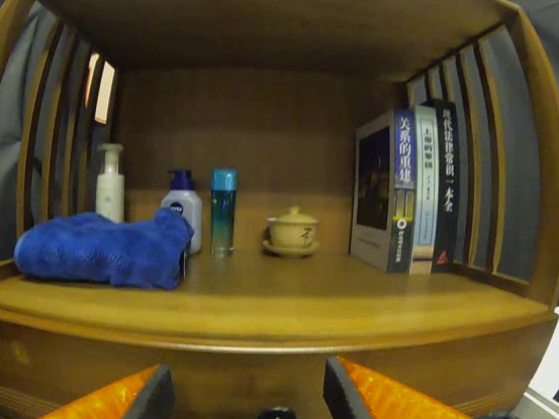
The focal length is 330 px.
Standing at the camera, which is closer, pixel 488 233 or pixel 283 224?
pixel 488 233

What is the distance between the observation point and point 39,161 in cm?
32.4

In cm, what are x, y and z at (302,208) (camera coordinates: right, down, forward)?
(4.1, -0.3, 58.3)

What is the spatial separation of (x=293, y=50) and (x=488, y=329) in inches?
20.49

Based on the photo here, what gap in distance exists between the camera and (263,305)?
0.886ft

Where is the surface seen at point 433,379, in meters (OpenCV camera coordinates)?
(0.130, 0.153, 0.214)

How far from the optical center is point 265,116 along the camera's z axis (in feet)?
1.895

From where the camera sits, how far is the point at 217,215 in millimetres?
494

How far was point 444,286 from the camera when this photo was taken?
348 millimetres

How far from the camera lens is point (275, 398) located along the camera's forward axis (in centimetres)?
19.5

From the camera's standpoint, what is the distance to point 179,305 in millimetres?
253

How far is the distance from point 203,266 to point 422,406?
35.7 centimetres

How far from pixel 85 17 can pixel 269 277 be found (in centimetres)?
47.5

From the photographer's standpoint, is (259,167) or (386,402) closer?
(386,402)

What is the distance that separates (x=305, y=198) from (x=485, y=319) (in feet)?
1.306

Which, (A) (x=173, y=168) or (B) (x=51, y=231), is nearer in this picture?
(B) (x=51, y=231)

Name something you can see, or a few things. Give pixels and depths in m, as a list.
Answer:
- blue towel (103, 250): 0.262 m

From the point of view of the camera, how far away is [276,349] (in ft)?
0.640
